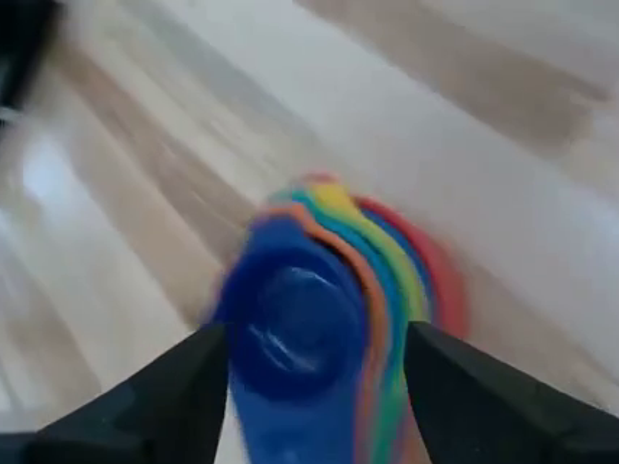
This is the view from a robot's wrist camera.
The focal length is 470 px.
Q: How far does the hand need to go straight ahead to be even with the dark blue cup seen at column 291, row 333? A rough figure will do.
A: approx. 0.04 m
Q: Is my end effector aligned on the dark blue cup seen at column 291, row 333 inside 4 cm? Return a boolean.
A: true
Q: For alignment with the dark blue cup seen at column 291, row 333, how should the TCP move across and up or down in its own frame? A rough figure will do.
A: 0.01 m to the left, 0.02 m down
